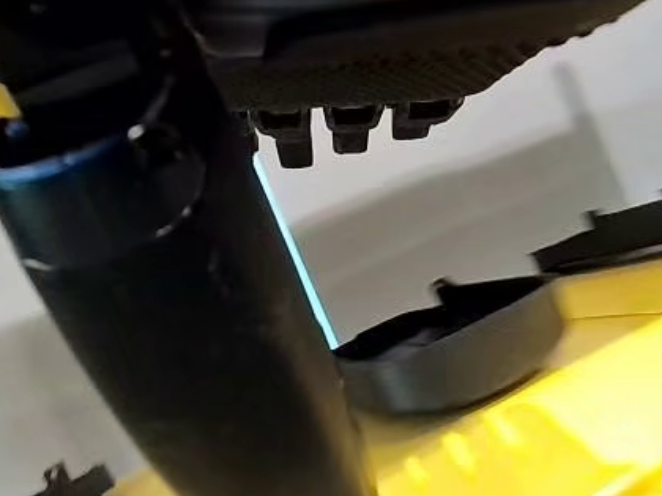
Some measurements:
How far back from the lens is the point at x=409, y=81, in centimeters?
About 7.1 centimeters.
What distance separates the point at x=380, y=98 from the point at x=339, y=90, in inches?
About 0.3 inches.
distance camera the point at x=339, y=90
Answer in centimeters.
About 7.2 centimeters.
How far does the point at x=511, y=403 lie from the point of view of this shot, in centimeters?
About 19.2 centimeters.
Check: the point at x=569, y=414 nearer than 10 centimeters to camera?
No.
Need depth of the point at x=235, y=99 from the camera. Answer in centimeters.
About 7.1 centimeters.
